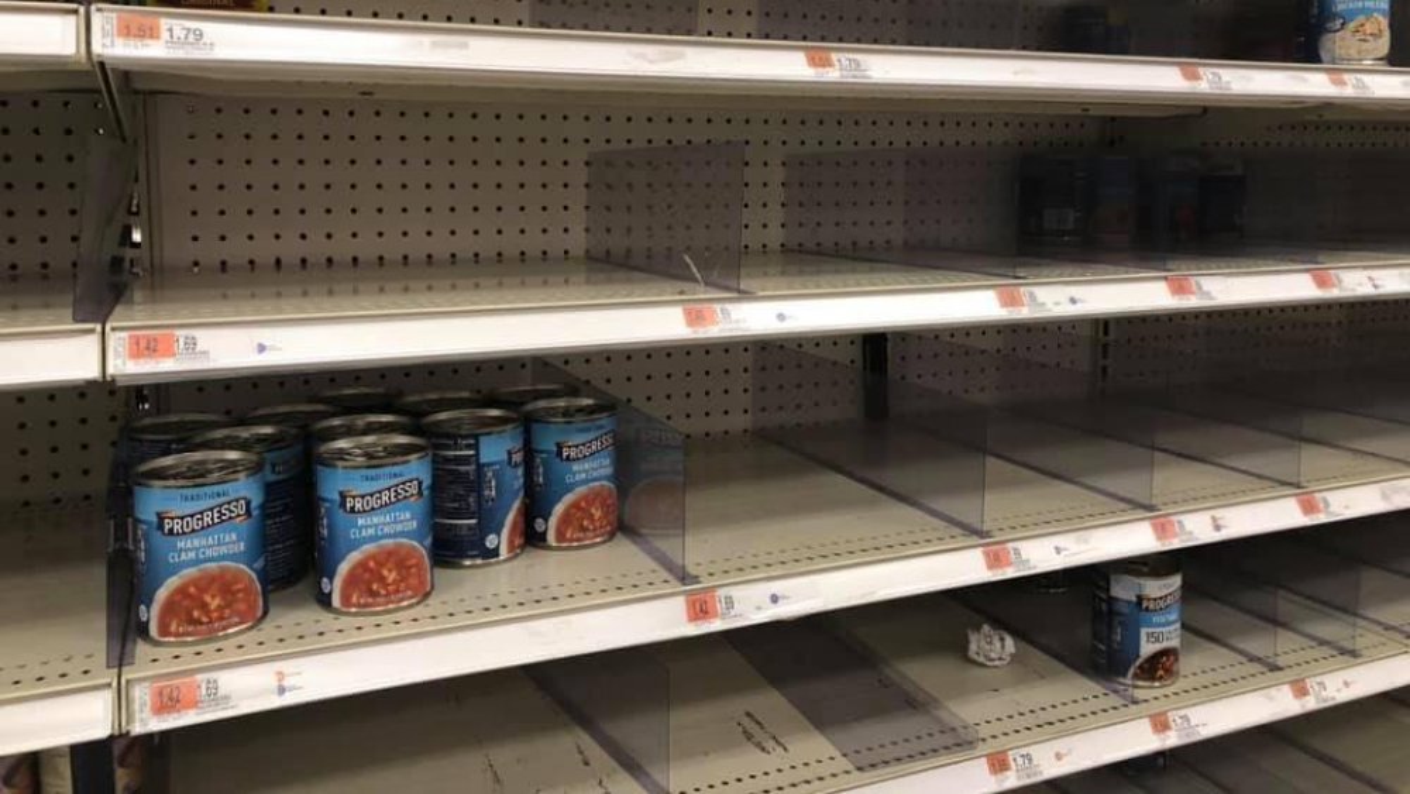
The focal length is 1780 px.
Any idea how wide the progresso soup can at (x=199, y=545) is, in cm? Answer in a sentence.
A gripper closing on the progresso soup can at (x=199, y=545) needs an opening of about 7.9 centimeters.
What is the real-world size of the progresso soup can at (x=199, y=545) at its longest, in cm? Answer in a sentence.
The length of the progresso soup can at (x=199, y=545) is about 11.8 centimeters.
The length of the metal can lid at (x=198, y=468) is what, in cm? Answer in a sentence.
End to end, the metal can lid at (x=198, y=468) spans about 8.3 centimeters.
